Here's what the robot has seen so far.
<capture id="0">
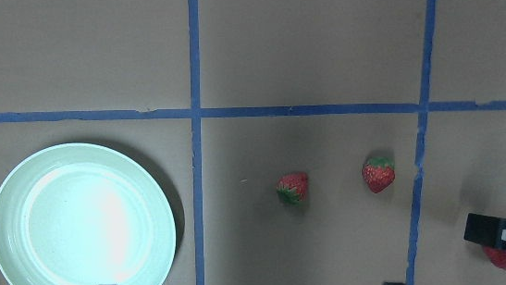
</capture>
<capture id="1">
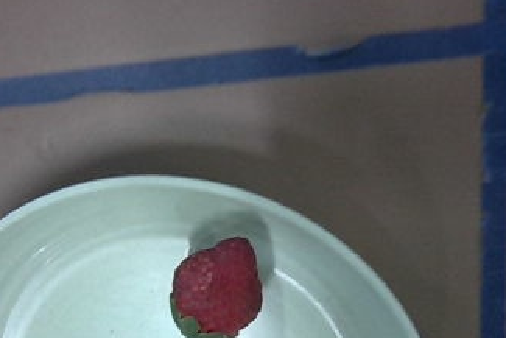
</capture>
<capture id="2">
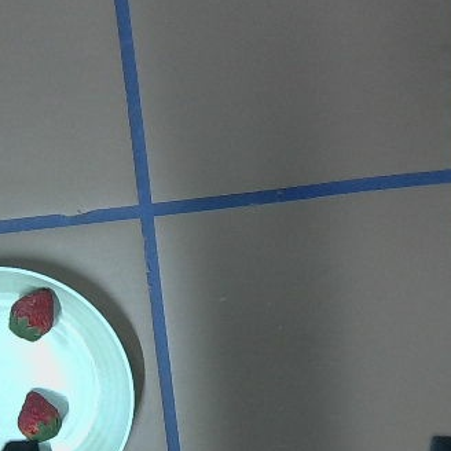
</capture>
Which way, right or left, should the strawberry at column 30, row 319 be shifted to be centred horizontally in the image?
right

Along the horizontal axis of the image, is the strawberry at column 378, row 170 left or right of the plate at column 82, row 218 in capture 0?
right

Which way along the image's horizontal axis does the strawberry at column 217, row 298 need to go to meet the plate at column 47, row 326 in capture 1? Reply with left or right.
left

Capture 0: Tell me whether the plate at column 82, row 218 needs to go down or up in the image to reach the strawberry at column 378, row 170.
up

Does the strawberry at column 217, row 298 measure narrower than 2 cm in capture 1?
no

